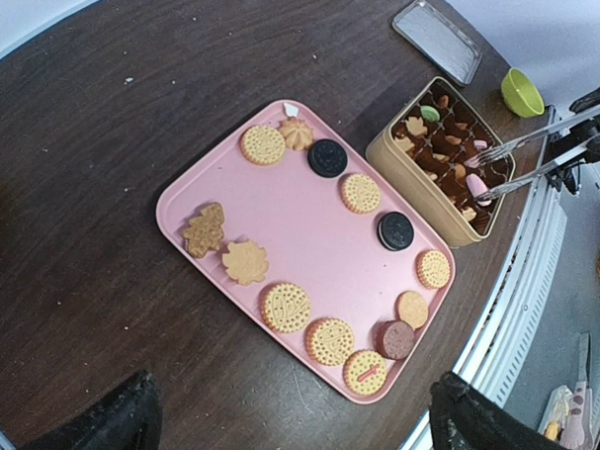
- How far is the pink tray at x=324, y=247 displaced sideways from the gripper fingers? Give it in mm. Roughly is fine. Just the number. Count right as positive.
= 30
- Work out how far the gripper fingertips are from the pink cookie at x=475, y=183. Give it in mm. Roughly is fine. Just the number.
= 381
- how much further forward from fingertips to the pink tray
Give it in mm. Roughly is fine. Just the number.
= 243
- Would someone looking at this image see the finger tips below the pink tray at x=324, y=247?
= yes
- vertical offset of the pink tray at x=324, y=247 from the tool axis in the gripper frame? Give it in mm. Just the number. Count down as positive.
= 80
